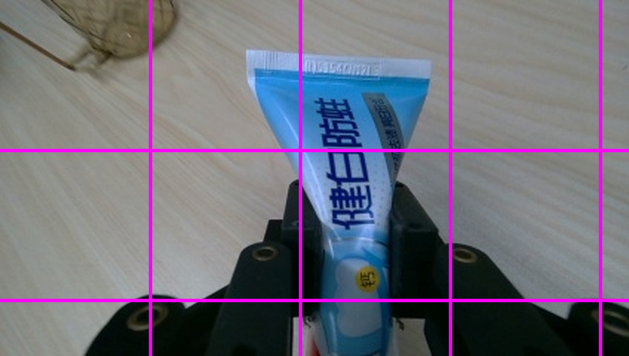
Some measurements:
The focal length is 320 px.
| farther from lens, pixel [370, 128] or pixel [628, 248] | pixel [628, 248] |
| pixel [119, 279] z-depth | 17.3 cm |
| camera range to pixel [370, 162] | 8.6 cm |
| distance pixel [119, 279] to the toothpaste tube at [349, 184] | 15.4 cm |
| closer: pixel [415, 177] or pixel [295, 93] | pixel [295, 93] |
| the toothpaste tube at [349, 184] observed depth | 8.4 cm |
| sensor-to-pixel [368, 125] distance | 9.0 cm |
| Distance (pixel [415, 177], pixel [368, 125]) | 8.2 cm |
